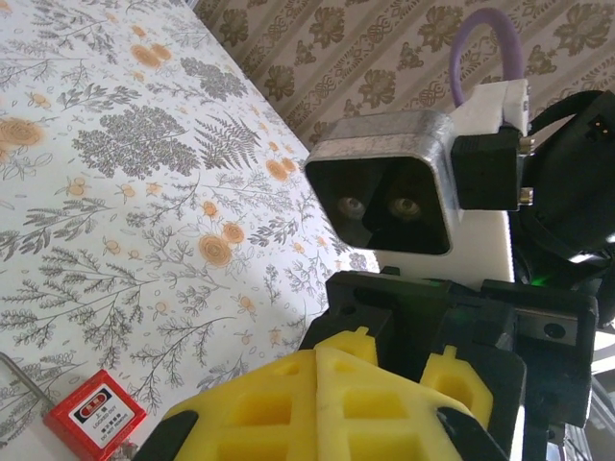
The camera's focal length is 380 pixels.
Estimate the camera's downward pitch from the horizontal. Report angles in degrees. 32°
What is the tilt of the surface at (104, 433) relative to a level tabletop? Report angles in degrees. 3°
